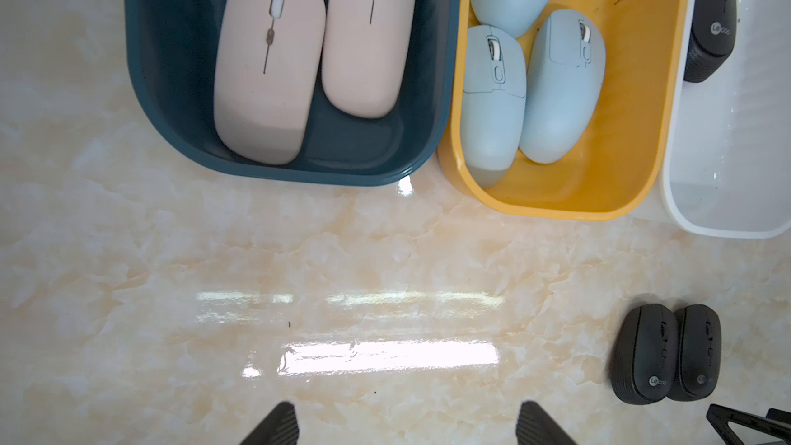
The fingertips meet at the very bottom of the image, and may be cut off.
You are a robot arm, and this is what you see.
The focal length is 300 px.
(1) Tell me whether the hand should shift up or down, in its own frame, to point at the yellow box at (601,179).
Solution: up
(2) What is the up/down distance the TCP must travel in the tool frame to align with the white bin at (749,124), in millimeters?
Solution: up: 57
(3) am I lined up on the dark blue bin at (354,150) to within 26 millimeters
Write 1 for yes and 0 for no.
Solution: 0
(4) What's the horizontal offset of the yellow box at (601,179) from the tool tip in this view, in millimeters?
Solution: right: 161
